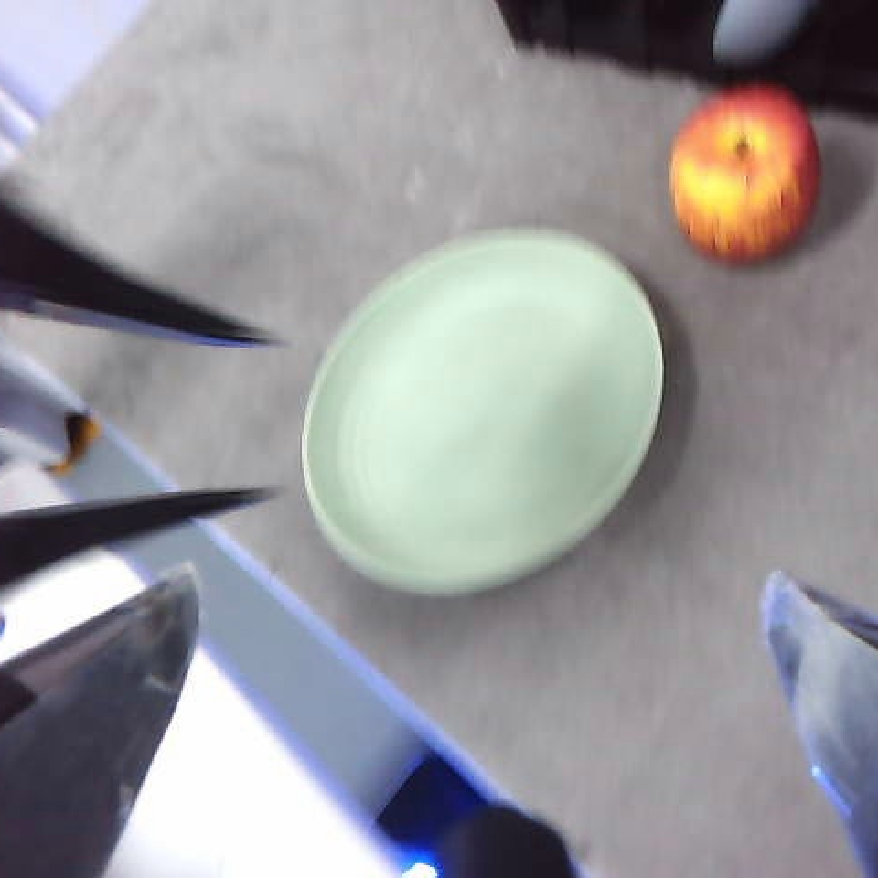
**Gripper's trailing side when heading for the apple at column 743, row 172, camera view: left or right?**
left

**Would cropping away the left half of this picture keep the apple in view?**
yes

